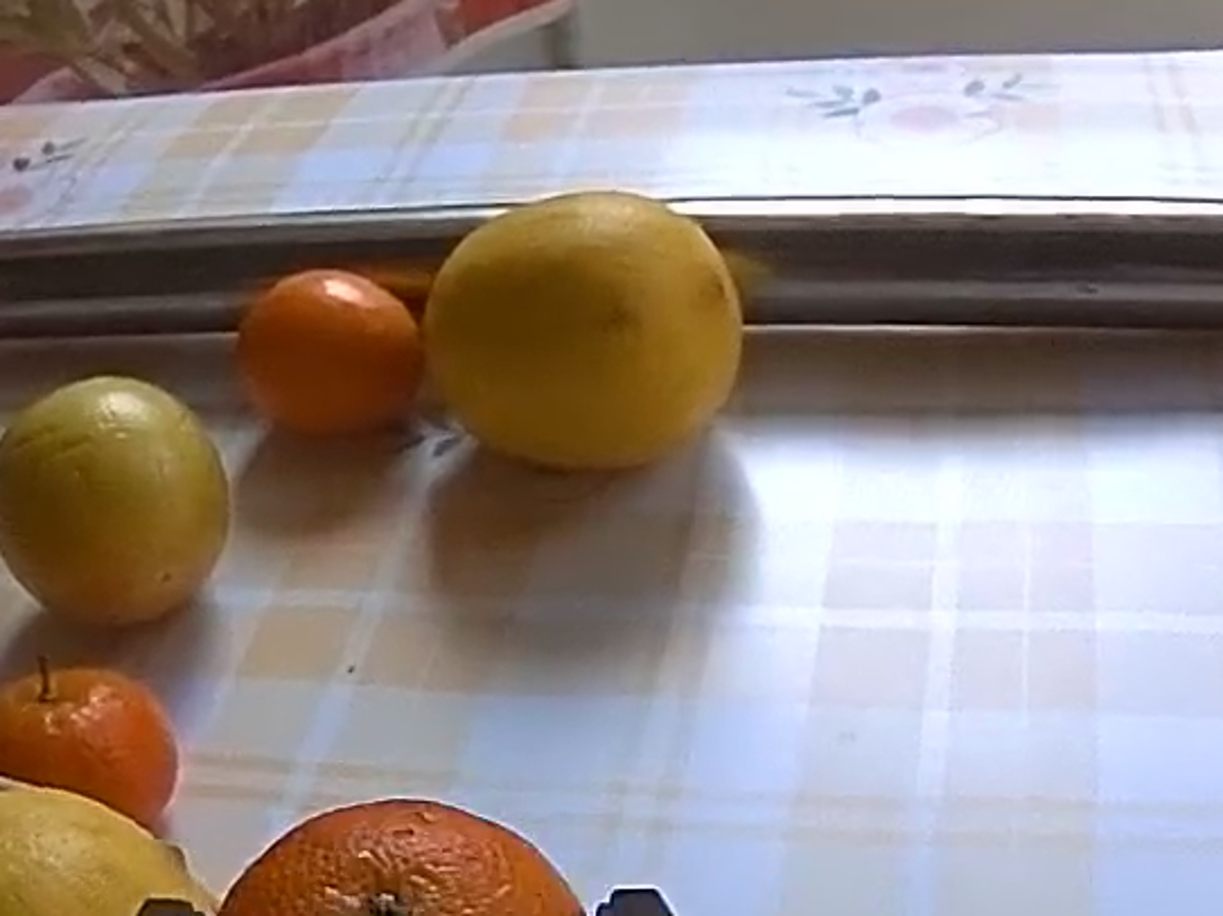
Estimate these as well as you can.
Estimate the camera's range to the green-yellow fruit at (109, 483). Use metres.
0.305 metres
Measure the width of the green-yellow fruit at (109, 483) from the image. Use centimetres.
4.5 centimetres
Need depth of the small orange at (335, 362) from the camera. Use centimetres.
34.7 centimetres
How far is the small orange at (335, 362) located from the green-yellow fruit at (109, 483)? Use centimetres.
6.3 centimetres
